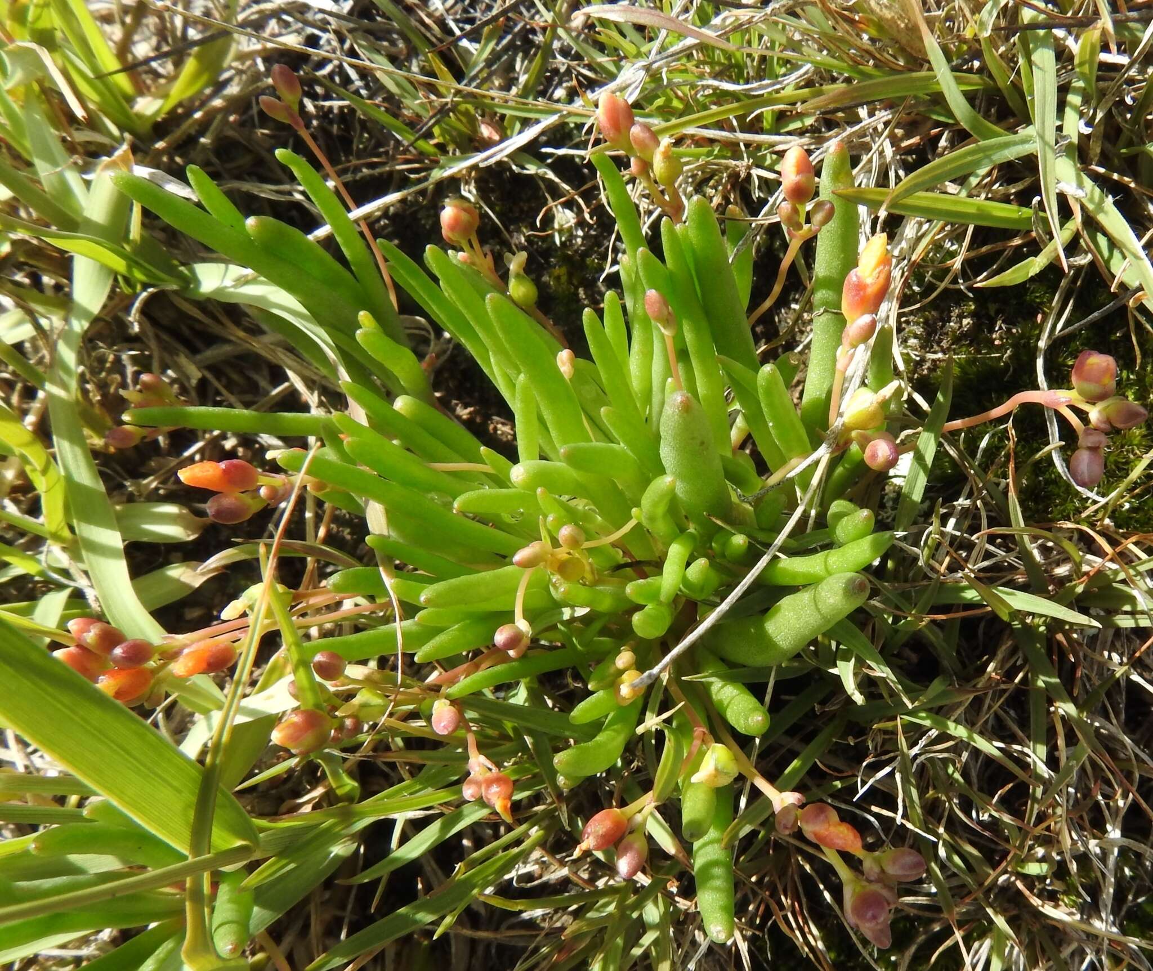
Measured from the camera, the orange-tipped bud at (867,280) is seventeen centimetres away.
